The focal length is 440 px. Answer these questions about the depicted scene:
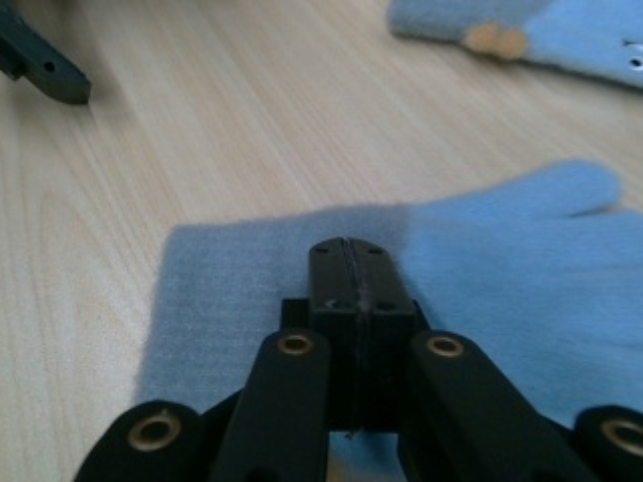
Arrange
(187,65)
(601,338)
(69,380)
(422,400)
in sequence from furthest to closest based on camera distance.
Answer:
(187,65), (69,380), (601,338), (422,400)

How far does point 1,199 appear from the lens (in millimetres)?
143

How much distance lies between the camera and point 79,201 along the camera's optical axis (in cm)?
14.0

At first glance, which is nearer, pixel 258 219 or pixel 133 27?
pixel 258 219

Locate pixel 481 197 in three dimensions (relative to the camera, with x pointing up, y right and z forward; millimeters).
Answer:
(13, 47, 130)

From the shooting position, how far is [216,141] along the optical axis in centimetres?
14.6

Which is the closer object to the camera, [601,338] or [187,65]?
[601,338]

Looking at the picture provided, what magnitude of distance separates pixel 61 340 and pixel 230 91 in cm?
9.8

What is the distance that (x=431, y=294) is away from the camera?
0.314 ft

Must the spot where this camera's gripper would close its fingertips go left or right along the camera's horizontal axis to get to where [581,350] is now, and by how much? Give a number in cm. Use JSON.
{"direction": "right", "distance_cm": 4.8}

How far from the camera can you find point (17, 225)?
5.43 inches

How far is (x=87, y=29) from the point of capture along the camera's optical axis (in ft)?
0.583

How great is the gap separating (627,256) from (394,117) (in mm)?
78

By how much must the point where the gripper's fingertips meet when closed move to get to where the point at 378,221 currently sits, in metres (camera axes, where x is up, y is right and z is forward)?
(0.011, 0.011, 0.000)

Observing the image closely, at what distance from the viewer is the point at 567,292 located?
0.093m

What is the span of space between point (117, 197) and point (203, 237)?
0.035m

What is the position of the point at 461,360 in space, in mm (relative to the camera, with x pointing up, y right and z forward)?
(-18, 21, 67)

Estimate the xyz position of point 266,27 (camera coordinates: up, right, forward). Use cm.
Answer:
(8.3, -2.2, 16.9)

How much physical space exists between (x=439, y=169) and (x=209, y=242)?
73 millimetres

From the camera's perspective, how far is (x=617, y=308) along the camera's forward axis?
0.091 meters

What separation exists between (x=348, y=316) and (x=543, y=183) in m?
0.086

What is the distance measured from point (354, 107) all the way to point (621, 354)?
0.102 meters

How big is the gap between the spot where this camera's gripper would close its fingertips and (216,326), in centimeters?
3.4

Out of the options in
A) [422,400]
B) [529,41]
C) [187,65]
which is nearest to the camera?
[422,400]

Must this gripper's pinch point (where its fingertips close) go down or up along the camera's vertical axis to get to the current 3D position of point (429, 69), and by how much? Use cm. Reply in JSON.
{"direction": "up", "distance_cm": 6.6}

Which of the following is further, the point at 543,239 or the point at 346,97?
the point at 346,97

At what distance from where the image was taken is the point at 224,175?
0.460 feet
